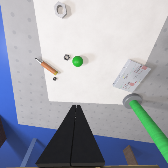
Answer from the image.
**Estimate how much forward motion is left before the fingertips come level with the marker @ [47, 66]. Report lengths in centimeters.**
About 22.8 cm.

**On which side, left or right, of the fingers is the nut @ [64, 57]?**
Left.

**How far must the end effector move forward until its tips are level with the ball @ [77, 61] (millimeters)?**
About 208 mm.

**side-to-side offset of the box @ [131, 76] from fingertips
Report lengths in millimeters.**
207 mm right.

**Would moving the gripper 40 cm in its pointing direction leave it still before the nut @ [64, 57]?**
No.

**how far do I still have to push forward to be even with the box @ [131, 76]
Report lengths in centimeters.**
About 22.7 cm.

